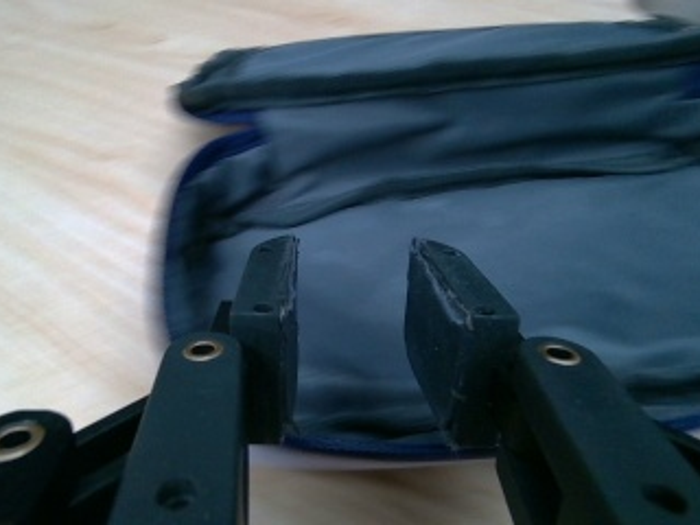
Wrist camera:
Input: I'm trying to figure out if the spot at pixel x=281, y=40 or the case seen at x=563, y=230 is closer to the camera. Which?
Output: The case seen at x=563, y=230
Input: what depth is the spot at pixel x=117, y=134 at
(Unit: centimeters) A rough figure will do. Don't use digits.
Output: Twenty-two centimetres
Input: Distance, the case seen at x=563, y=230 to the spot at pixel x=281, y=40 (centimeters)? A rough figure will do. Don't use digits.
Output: Eighteen centimetres
